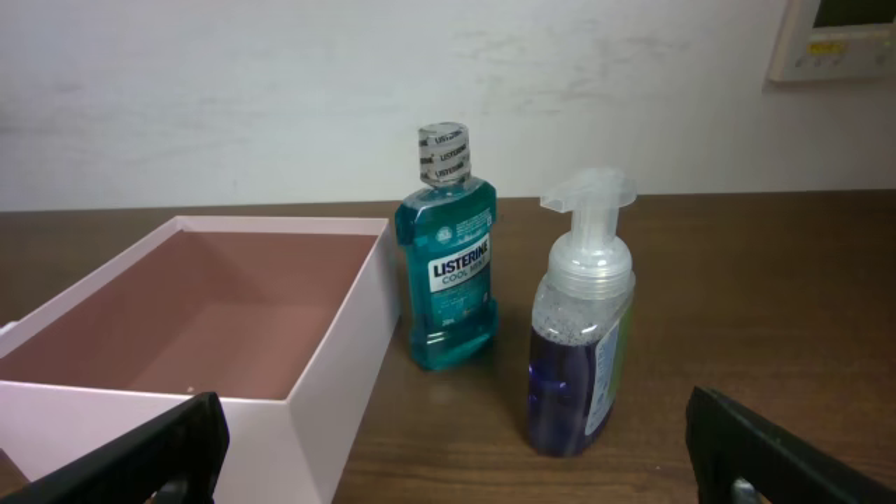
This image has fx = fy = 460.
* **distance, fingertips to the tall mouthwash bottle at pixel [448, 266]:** 21.1 centimetres
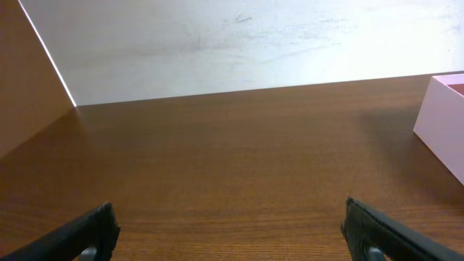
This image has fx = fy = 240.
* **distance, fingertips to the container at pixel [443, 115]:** 35.7 centimetres
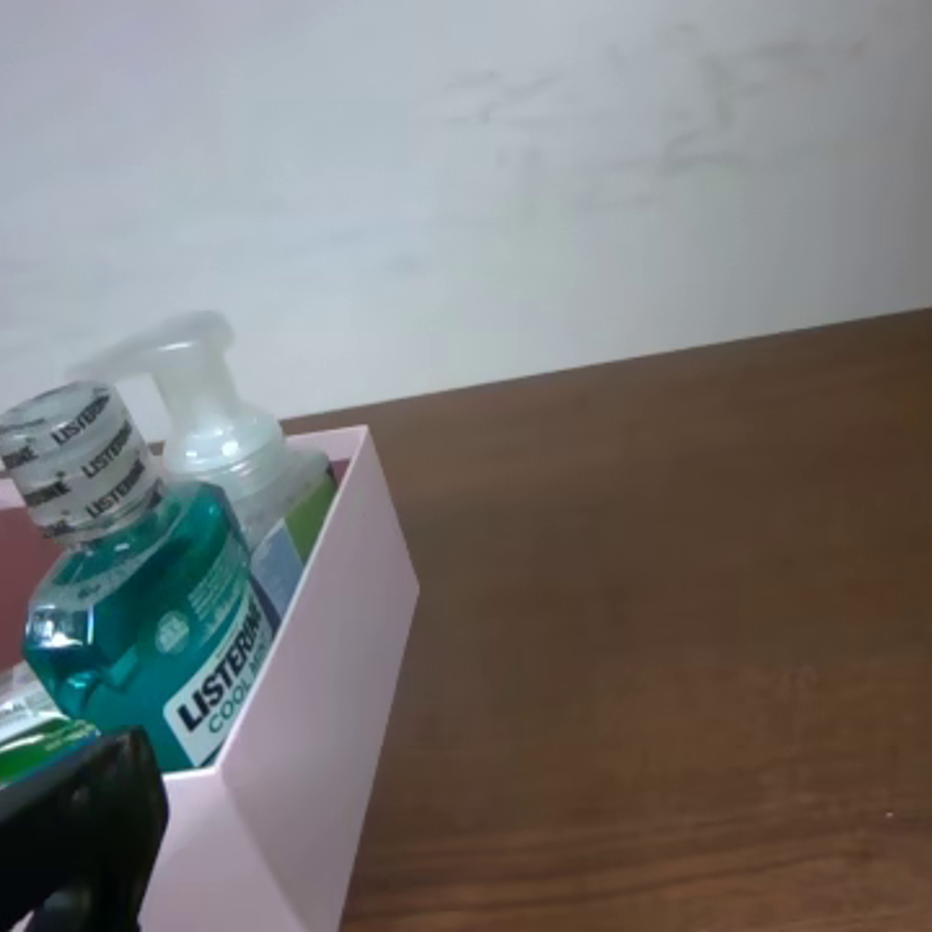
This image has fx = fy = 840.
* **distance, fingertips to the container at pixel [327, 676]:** 21.6 centimetres
